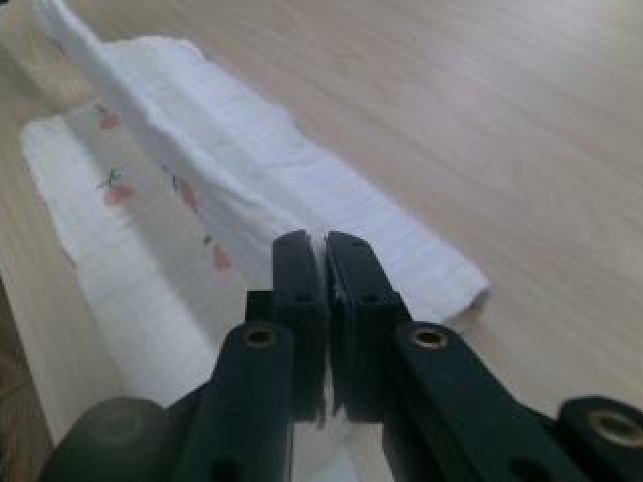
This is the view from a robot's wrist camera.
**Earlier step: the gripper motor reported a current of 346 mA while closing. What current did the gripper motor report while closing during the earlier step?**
The gripper motor reported a current of 346 mA.

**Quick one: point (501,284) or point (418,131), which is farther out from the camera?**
Point (418,131).

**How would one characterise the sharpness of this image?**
The image is rather soft and slightly blurry, with little fine detail.

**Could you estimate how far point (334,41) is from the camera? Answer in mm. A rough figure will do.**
About 319 millimetres.

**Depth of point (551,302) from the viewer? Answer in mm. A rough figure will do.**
Around 190 millimetres.

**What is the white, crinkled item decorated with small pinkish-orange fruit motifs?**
It is a piece of cloth.

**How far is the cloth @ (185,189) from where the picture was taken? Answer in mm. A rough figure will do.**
Looks like 183 millimetres.

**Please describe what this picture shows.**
A black gripper is positioned over a partly folded white cloth with a pinkish-orange fruit print, which lies on a light wood-grain surface.

